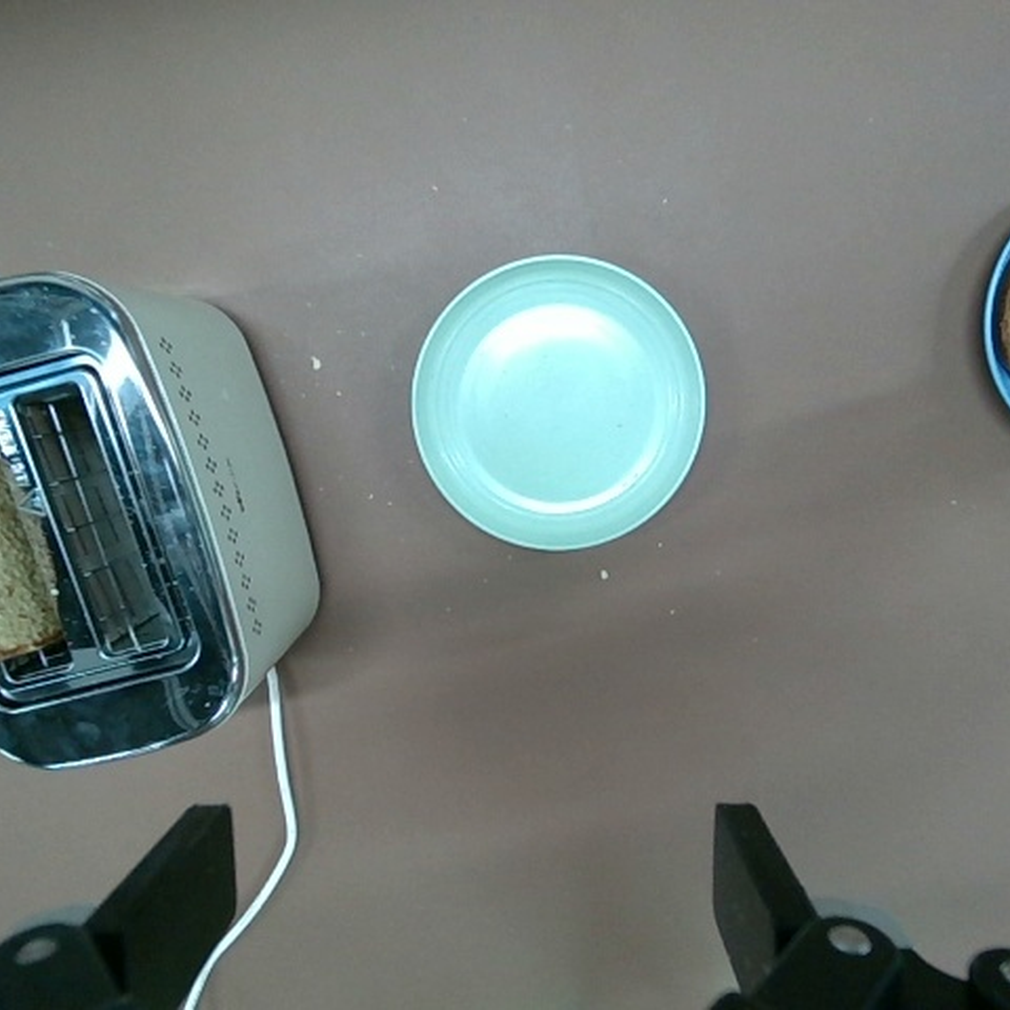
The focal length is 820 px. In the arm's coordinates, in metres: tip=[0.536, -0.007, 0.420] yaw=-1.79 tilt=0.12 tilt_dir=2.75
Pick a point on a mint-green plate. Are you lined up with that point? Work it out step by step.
Mint-green plate: pixel (558, 402)
Going straight down, the gripper lands at: (525, 482)
Gap right in the picture ~ 0.025 m
Gap up in the picture ~ 0.055 m
Picture right, in the arm's axes = (cos(yaw), sin(yaw)) = (cos(-1.79), sin(-1.79)) = (-0.217, -0.976)
Picture up, in the arm's axes = (-sin(yaw), cos(yaw)) = (0.976, -0.217)
Move = gap right * picture right + gap up * picture up = 0.025 * (-0.217, -0.976) + 0.055 * (0.976, -0.217) = (0.048, -0.036) m
Target = tip + move = (0.536, -0.007) + (0.048, -0.036) = (0.584, -0.043) m
Distance to move = sqrt(0.048**2 + (-0.036)**2) = 0.060 m
Lined up (within 0.02 m)? 0.060 >= 0.02, so no
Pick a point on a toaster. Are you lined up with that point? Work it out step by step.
Toaster: pixel (238, 485)
Going straight down, the gripper lands at: (525, 482)
Gap right in the picture ~ -0.161 m
Gap up in the picture ~ 0.019 m
Picture right, in the arm's axes = (cos(yaw), sin(yaw)) = (cos(-1.79), sin(-1.79)) = (-0.217, -0.976)
Picture up, in the arm's axes = (-sin(yaw), cos(yaw)) = (0.976, -0.217)
Move = gap right * picture right + gap up * picture up = -0.161 * (-0.217, -0.976) + 0.019 * (0.976, -0.217) = (0.053, 0.153) m
Target = tip + move = (0.536, -0.007) + (0.053, 0.153) = (0.589, 0.146) m
Distance to move = sqrt(0.053**2 + 0.153**2) = 0.162 m
Lined up (within 0.02 m)? 0.162 >= 0.02, so no
